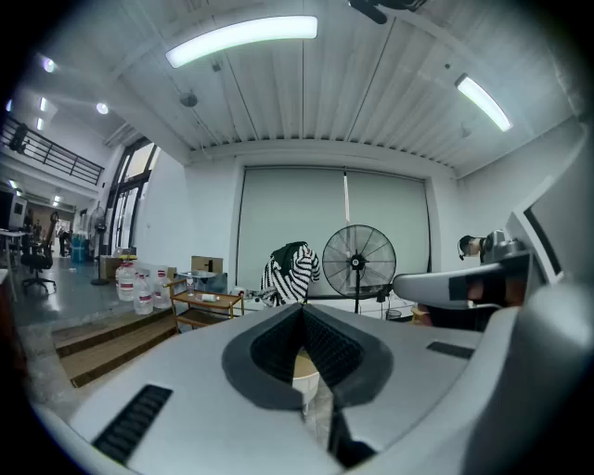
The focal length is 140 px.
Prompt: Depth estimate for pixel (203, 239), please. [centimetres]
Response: It's about 188.9 centimetres away.

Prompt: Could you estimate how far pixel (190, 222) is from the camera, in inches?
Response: It's roughly 75.6 inches from the lens.

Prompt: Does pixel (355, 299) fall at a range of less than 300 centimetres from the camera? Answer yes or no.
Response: Yes.

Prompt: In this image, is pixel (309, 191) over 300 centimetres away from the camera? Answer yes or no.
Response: No.

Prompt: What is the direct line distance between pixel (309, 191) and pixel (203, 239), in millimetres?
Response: That's roughly 1817 millimetres.

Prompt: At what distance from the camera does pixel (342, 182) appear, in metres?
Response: 2.184 metres, roughly.

